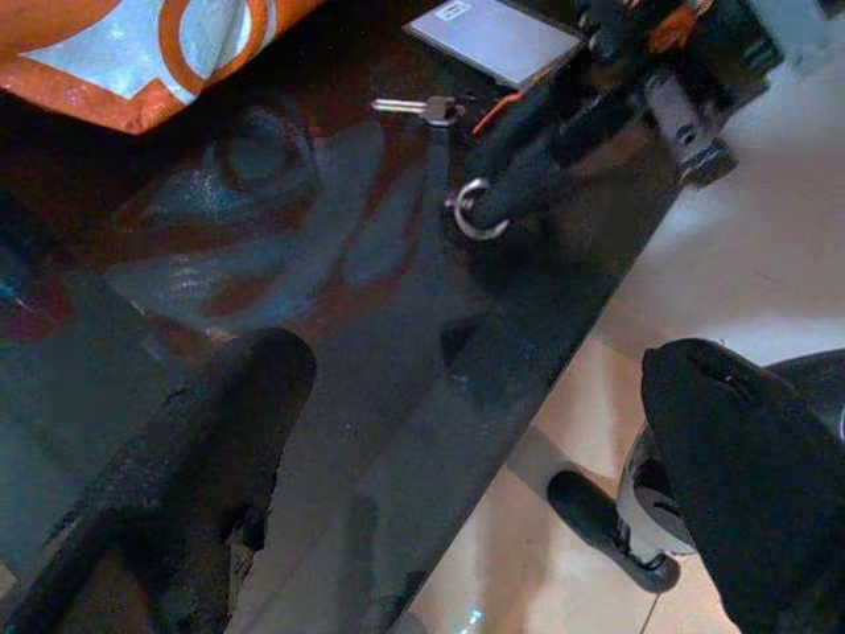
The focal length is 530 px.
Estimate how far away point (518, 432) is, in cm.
20.6
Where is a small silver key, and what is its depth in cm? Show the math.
Pixel: (441, 111)
Endpoints: (380, 111), (464, 111)
Size in the image = 464 - 380 = 84 px
Physical size ~ 4.2 cm
Distance from the camera = focal length * physical size / size in the image = 530 * 4.2 / 84 = 26.5 cm
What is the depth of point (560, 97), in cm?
19.1
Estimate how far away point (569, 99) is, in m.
0.19
